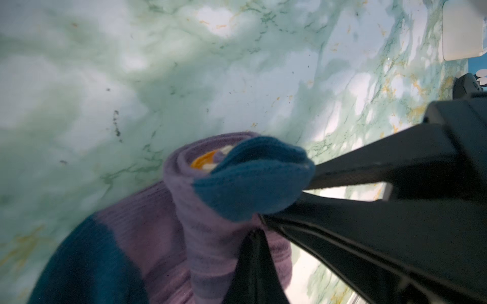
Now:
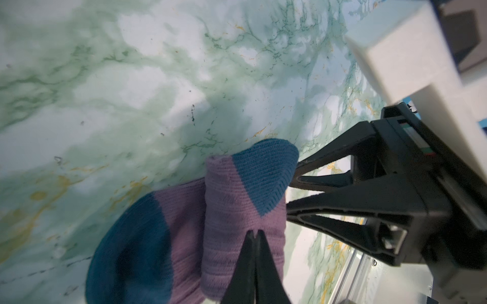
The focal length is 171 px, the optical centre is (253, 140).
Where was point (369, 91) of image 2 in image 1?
[418, 61]
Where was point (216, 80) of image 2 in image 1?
[157, 68]
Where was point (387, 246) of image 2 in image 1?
moved
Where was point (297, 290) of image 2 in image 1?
out of view
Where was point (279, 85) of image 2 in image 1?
[271, 65]
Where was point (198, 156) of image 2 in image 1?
[133, 186]
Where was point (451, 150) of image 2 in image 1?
out of view
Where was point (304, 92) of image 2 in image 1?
[314, 72]
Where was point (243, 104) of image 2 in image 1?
[207, 101]
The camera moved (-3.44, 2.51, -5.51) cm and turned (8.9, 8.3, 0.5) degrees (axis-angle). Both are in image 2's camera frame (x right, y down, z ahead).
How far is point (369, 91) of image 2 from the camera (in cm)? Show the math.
Same point in image 1: (418, 61)
Lens distortion: small, but non-square pixels can throw off triangulation
Depth ≈ 33.9 cm
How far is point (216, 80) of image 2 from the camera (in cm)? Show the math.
Same point in image 1: (157, 68)
Lens distortion: small
Without the rotation = (157, 68) rotated by (-8.9, -8.3, -0.5) degrees = (127, 93)
Shift in x = 127 - 216 = -89 px
Pixels from centre = 127 - 253 = -126 px
Depth = (focal length · move right - pixels from centre · move ahead) / shift = (171 · (-3.44) - (-126) · (-5.51)) / (-89) = (-588.24 - 694.26) / (-89) = -1282.5 / (-89) = 14.4 cm
